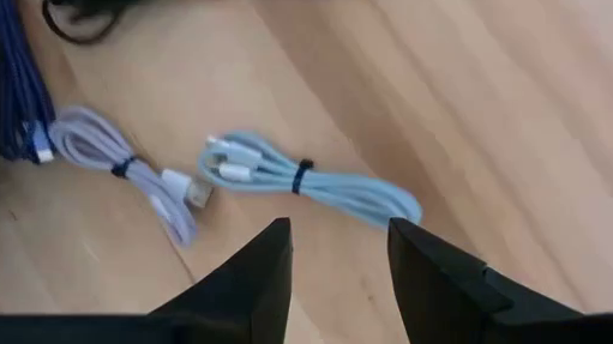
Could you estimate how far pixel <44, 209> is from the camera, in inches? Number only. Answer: 9.4
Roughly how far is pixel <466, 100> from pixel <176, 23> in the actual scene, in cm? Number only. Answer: 15.7
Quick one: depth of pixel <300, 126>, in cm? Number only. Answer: 20.2
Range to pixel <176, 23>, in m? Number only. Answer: 0.212
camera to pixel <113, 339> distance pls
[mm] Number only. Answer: 35
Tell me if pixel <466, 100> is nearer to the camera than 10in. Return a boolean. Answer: True
